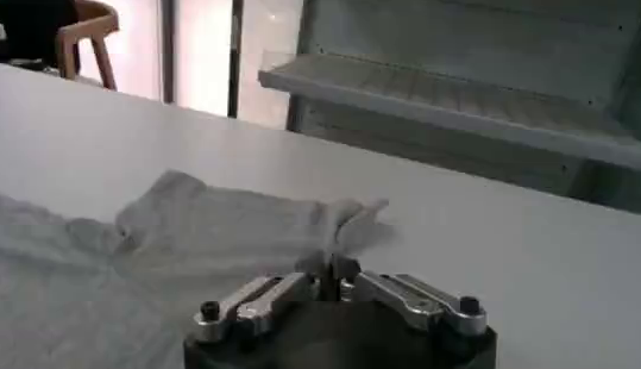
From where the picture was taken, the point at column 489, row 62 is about 873 millimetres away.
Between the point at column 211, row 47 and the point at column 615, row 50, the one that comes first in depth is the point at column 615, row 50.
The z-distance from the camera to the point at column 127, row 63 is 1807 millimetres.
